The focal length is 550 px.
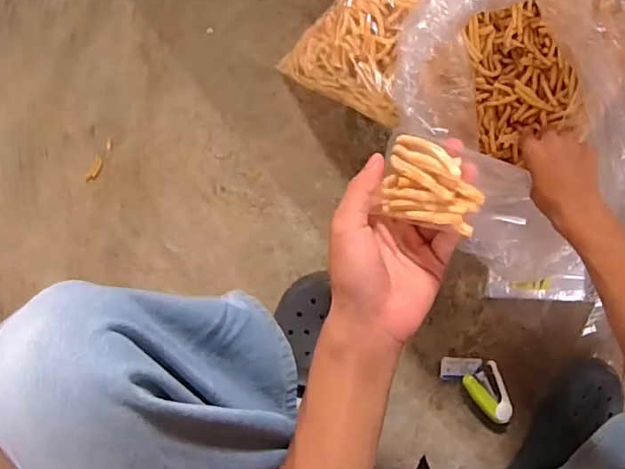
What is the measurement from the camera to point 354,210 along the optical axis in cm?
37.0

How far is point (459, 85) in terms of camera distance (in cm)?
54.7

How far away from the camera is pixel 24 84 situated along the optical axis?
797 mm

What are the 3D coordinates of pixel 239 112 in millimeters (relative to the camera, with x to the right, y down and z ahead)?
(-108, -172, 768)

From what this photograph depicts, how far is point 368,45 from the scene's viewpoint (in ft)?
1.971

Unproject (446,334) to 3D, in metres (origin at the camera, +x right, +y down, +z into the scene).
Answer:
(0.178, 0.138, 0.718)

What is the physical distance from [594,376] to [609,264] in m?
0.311

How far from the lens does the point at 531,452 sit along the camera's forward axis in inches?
26.22

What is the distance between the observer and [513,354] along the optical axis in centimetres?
70.3

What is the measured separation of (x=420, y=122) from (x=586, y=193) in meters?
0.179

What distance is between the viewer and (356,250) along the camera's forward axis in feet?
1.195

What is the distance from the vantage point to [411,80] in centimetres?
50.8

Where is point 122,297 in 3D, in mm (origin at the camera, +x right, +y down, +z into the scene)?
(-121, 42, 332)

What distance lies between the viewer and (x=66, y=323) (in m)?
0.264
